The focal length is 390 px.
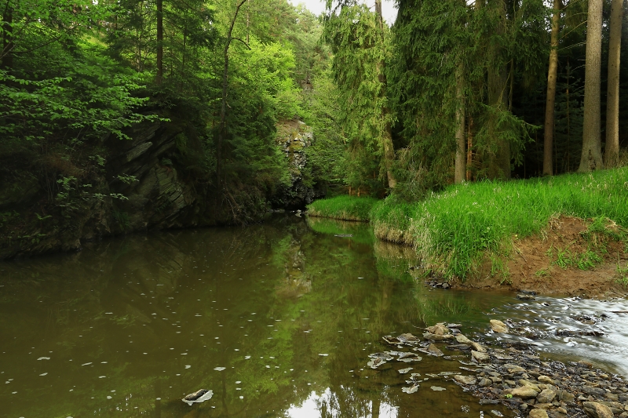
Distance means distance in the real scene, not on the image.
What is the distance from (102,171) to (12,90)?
522cm

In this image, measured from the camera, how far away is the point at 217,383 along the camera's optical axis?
13.6ft

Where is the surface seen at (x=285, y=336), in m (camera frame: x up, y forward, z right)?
(-1.85, 5.62, -0.42)

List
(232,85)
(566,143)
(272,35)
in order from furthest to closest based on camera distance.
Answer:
1. (272,35)
2. (232,85)
3. (566,143)

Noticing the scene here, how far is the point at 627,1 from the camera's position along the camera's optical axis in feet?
64.5

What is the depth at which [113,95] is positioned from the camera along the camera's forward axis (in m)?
13.0

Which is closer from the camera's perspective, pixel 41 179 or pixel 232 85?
pixel 41 179

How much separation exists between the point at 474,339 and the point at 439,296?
2.25 metres

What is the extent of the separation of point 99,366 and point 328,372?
8.85 ft

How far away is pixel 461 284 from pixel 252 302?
439 cm

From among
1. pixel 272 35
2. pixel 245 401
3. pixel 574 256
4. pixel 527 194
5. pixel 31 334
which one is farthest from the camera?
pixel 272 35

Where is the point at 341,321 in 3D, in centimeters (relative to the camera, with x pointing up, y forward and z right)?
(-182, 623, 44)

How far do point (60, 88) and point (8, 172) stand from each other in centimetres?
365

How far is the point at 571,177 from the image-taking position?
11.5 m

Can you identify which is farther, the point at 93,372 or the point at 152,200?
the point at 152,200

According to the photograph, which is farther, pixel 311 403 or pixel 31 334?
pixel 31 334

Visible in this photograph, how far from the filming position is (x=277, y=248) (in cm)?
1438

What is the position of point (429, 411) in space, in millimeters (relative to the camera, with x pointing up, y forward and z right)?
(-1873, 3582, 1071)

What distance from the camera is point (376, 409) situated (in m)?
3.65

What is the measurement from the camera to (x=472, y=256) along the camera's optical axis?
8258 mm

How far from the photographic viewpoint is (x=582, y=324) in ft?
18.4

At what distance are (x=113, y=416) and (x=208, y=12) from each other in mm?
20265

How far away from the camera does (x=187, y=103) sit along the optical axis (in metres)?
18.2
